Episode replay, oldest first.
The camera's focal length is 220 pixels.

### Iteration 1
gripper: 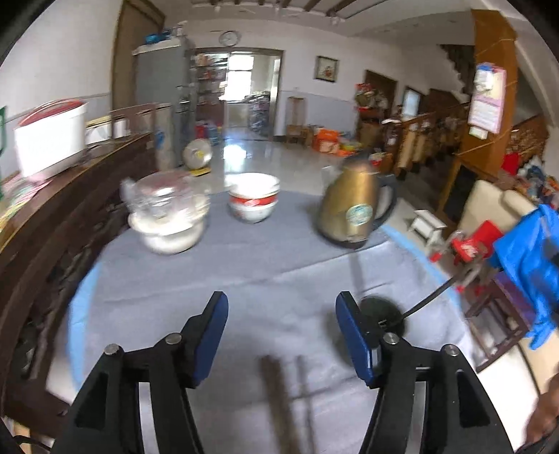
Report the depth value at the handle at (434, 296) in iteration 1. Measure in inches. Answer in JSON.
{"value_in": 8.6}

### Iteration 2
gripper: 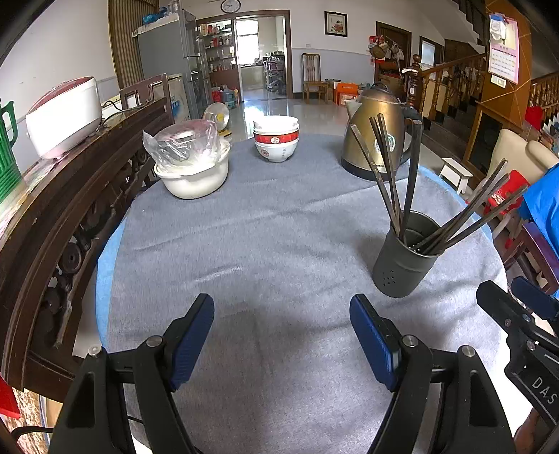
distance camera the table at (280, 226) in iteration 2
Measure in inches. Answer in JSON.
{"value_in": 15.5}
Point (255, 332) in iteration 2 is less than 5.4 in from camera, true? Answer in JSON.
{"value": false}
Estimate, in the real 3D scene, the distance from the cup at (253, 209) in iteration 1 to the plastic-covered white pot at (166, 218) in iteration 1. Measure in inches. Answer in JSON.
{"value_in": 8.6}
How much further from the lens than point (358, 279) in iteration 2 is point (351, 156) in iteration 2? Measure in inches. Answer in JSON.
{"value_in": 7.6}
